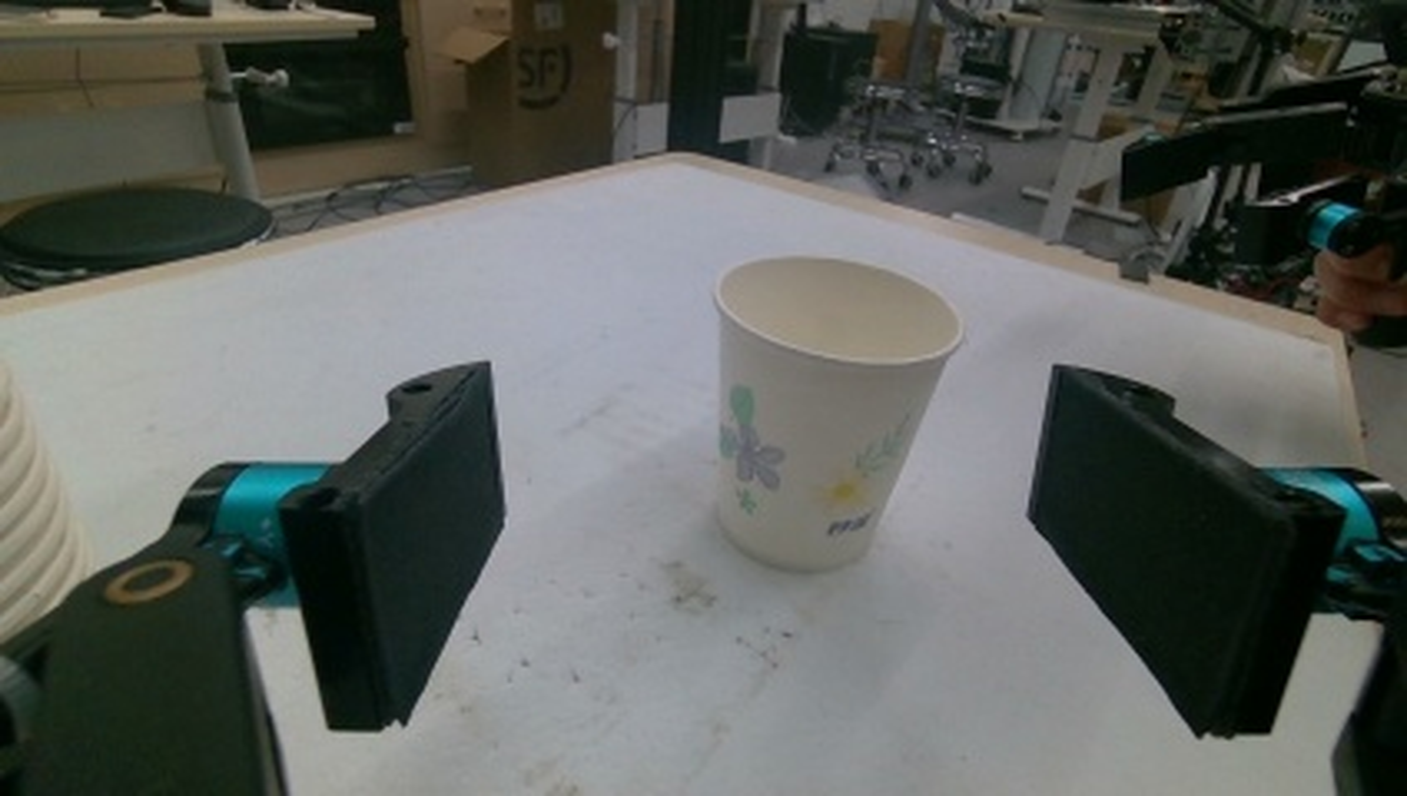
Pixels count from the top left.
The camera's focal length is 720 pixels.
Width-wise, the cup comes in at 5.7cm.
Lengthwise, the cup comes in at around 9.7cm.
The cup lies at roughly 18.9cm from the camera.
